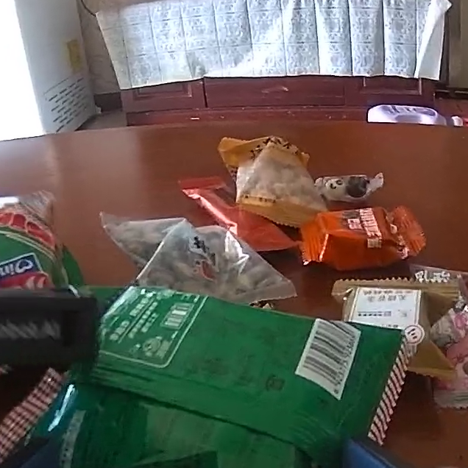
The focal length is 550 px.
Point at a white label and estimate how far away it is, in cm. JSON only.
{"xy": [331, 346], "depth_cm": 15.3}
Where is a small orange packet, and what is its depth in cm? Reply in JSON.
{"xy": [368, 237], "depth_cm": 29.7}
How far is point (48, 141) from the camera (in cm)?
57.7
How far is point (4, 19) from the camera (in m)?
1.637
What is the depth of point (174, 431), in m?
0.135
